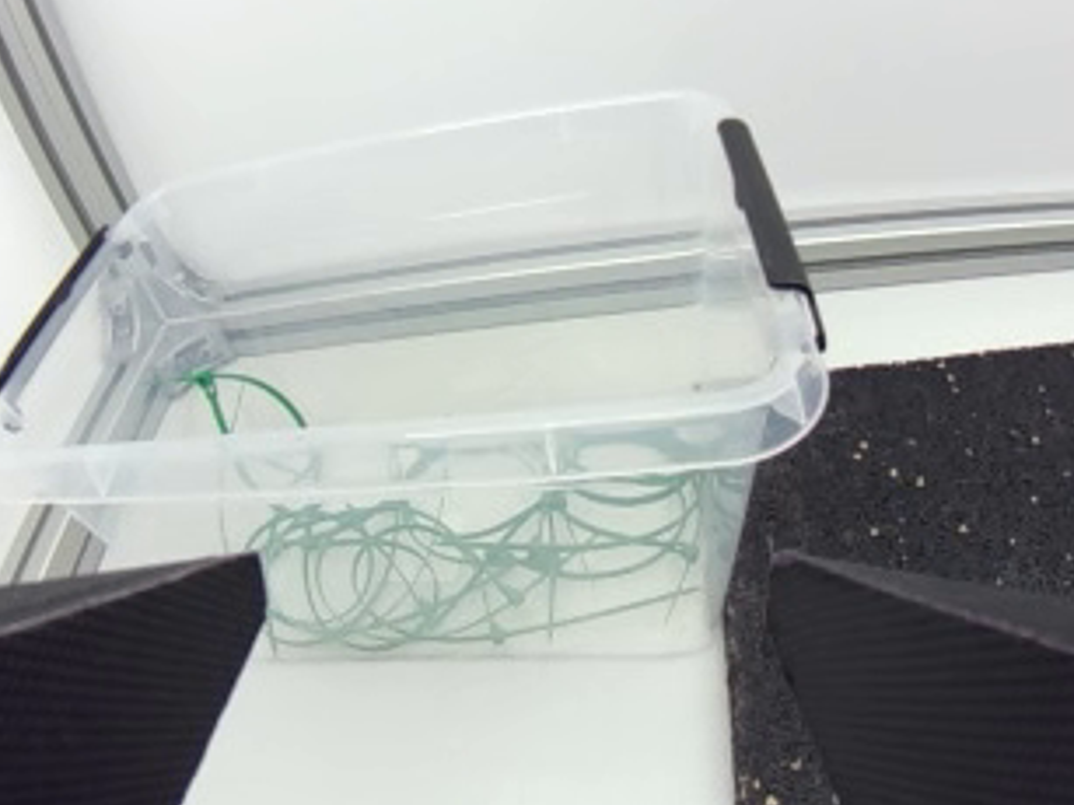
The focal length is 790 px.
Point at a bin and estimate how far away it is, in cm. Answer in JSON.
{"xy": [418, 362], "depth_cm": 49.5}
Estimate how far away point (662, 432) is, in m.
0.188
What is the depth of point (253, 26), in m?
0.430
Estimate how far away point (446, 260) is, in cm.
50.4
